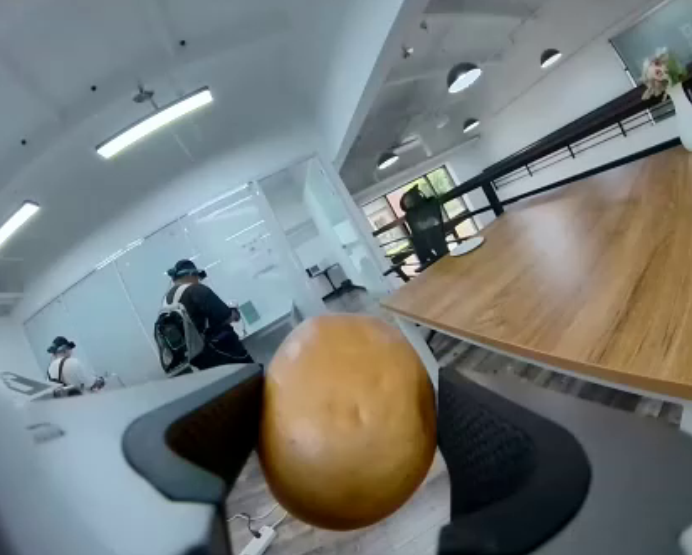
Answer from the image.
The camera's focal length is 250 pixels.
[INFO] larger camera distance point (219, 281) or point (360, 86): Point (219, 281).
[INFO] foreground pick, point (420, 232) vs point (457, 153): Point (420, 232).
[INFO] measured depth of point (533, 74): 3.6 m.
